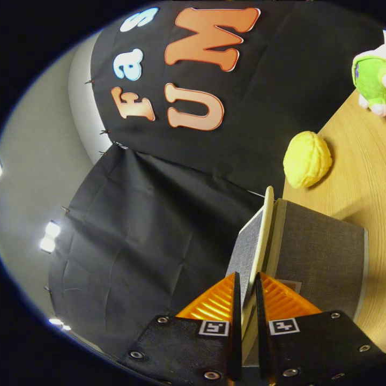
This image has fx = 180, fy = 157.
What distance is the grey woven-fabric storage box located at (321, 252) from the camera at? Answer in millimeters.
144 millimeters
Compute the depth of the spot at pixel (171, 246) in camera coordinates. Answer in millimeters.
902 millimeters
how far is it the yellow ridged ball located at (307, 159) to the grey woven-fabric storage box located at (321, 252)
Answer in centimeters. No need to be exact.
29 centimeters
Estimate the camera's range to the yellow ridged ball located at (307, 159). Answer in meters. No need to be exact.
0.34 meters
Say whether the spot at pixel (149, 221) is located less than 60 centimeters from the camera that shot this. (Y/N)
N
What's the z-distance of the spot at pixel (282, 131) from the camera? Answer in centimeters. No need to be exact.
63 centimeters
